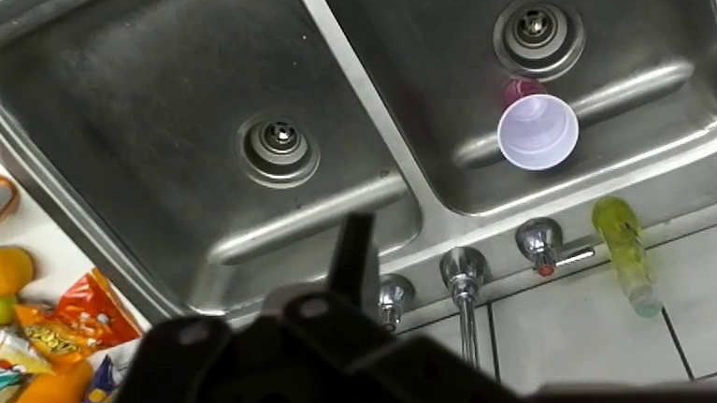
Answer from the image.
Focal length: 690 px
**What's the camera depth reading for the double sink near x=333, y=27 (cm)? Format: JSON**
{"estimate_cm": 68.7}

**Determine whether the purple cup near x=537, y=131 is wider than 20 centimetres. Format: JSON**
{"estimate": false}

